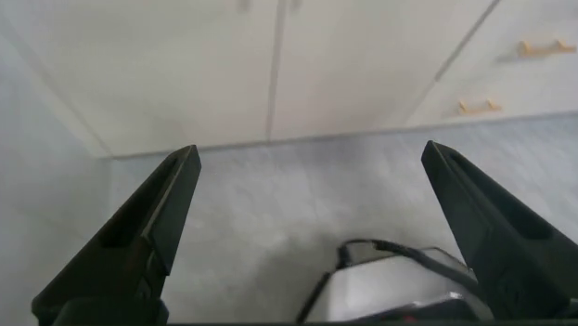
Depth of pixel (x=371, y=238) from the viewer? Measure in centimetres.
83.0cm

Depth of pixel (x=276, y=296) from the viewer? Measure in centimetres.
72.7cm

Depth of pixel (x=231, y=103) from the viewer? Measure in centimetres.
63.0cm

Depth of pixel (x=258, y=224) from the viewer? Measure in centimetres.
80.5cm

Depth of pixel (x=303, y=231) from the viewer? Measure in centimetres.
81.2cm

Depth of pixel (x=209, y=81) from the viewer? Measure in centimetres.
56.0cm

